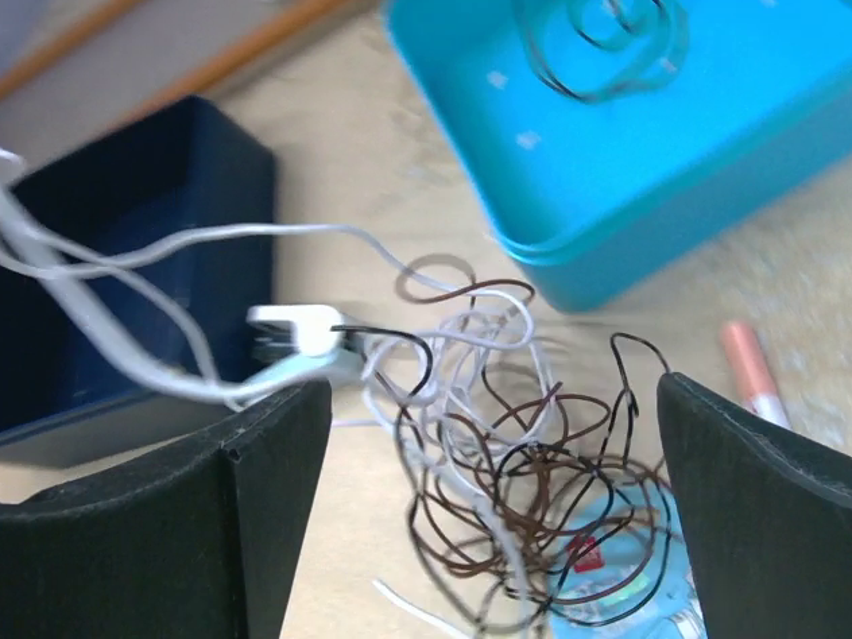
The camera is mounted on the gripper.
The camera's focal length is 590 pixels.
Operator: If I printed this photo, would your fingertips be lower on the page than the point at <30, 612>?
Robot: no
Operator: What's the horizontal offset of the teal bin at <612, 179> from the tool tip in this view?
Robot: right: 5.5 centimeters
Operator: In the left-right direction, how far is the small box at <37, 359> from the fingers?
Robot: left: 29.9 centimeters
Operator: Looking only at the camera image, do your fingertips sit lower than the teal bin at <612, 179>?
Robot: yes
